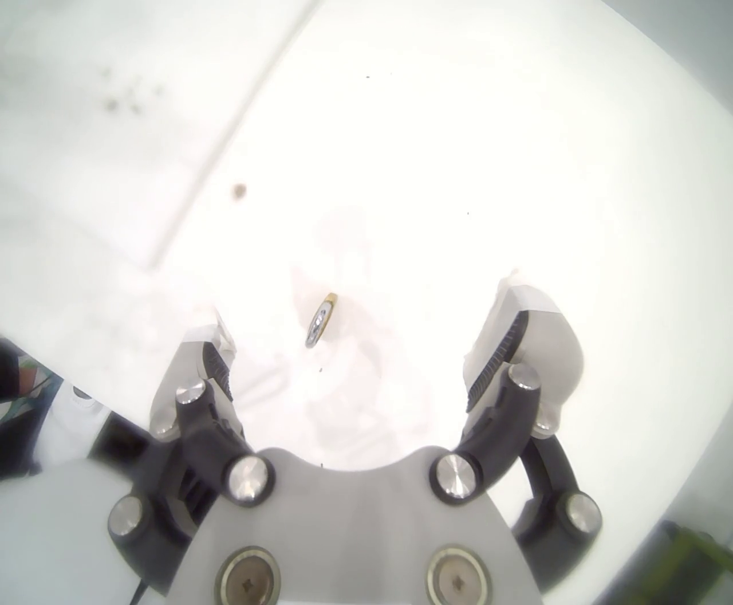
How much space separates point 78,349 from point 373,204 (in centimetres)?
31.0

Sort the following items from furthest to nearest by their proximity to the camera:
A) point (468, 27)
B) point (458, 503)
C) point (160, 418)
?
point (468, 27) > point (160, 418) > point (458, 503)

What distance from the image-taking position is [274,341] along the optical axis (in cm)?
25.3

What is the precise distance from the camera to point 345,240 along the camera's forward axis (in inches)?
9.82

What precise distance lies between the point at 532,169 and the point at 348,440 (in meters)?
0.309

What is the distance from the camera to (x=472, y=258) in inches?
9.98

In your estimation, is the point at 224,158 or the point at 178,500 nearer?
the point at 178,500

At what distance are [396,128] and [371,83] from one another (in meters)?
0.045

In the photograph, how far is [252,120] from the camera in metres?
0.239

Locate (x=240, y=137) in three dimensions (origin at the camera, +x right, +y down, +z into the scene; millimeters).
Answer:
(-106, -135, 239)

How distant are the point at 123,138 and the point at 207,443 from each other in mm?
296

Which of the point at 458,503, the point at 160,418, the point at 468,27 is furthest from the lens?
the point at 468,27

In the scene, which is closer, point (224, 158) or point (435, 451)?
point (435, 451)

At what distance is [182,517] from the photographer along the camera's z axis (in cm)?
6.8

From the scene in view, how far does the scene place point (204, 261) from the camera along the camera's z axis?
247 mm

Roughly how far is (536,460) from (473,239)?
210mm

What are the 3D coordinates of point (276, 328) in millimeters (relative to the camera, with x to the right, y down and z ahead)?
(-77, 35, 253)

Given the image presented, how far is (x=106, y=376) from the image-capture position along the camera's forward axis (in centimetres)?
25.0

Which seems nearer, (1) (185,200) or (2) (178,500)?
(2) (178,500)

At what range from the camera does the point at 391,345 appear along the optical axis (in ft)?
0.843

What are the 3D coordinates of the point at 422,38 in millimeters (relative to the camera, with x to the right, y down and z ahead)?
(57, -229, 239)

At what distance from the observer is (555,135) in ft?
0.812

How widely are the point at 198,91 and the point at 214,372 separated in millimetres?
265
